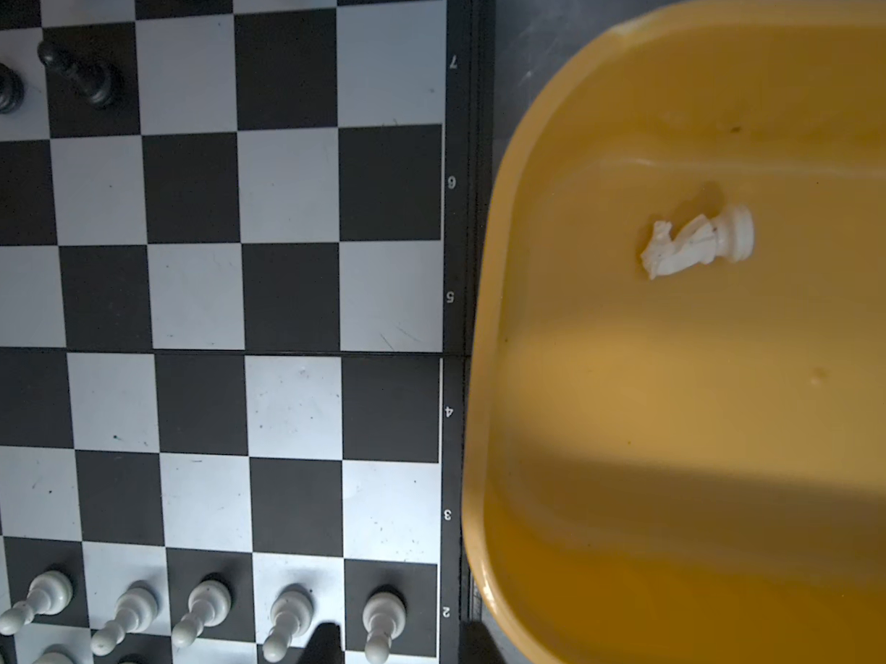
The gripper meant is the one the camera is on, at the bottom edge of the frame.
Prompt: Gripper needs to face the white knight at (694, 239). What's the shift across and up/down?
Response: Right: 10.0 cm, up: 5.1 cm.

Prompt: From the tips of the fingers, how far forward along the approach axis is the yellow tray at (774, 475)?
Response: 7.9 cm.

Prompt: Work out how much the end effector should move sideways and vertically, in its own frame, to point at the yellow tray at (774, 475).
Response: Right: 13.8 cm, down: 2.4 cm.

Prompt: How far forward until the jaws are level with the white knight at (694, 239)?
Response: 10.0 cm.

